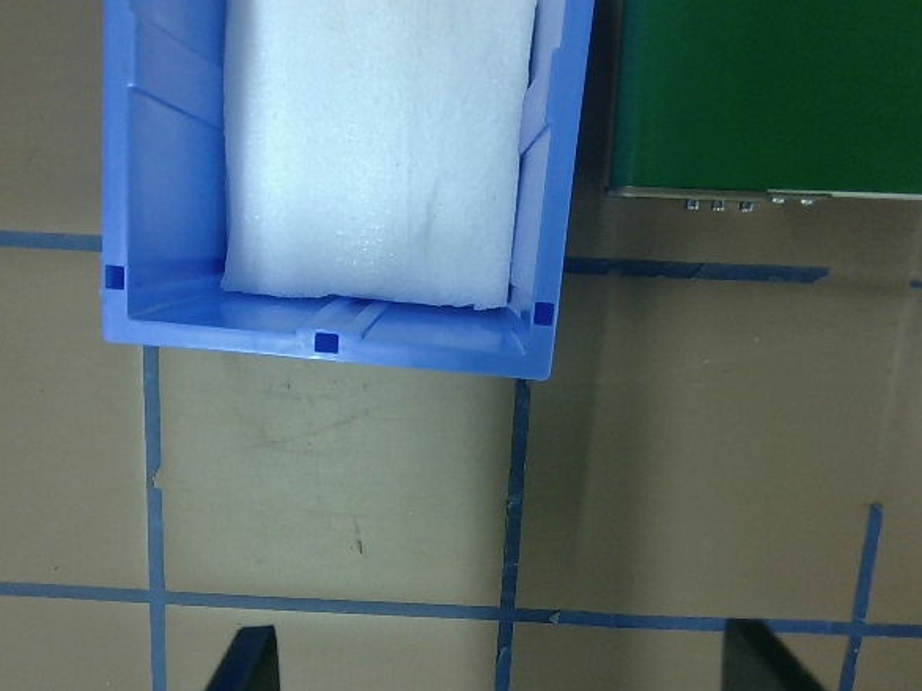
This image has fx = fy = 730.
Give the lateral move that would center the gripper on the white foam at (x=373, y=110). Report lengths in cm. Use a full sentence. The left-right offset of the white foam at (x=373, y=110) with respect to the end effector is 5.0 centimeters left.
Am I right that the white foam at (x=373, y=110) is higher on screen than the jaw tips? Yes.
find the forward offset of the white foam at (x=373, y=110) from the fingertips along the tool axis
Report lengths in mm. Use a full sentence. The white foam at (x=373, y=110) lies ahead of the gripper tips, along the gripper axis, by 264 millimeters.
